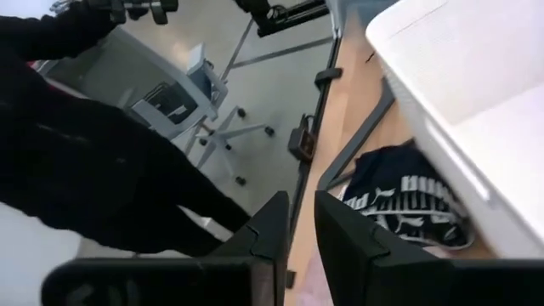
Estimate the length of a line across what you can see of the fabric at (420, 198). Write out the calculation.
Actual size ≈ 16.0 cm
Edge pixels: (357, 161), (471, 229)
Size in pixels = √((471 − 357)² + (229 − 161)²) = 133 px
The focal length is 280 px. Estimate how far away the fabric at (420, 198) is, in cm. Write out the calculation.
Depth = focal length × actual size ÷ size in pixels = 280 × 16.0 ÷ 133 = 33.7 cm
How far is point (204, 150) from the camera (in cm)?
207.2
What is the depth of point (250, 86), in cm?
241.5
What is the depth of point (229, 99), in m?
2.465
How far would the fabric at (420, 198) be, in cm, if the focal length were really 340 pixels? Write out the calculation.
Depth = focal length × actual size ÷ size in pixels = 340 × 16.0 ÷ 133 = 40.9 cm
